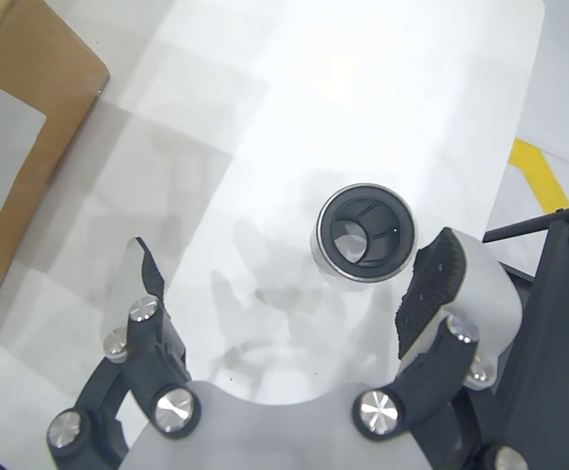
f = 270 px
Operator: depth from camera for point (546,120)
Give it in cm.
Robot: 84.1 centimeters
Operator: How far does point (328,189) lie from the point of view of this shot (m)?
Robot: 0.210 meters
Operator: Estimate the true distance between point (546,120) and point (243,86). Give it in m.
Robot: 1.160 meters
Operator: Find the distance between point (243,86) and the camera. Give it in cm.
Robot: 22.4 centimeters
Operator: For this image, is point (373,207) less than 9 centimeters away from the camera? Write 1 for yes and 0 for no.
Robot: 0
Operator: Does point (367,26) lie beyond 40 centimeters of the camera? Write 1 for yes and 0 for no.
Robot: 0
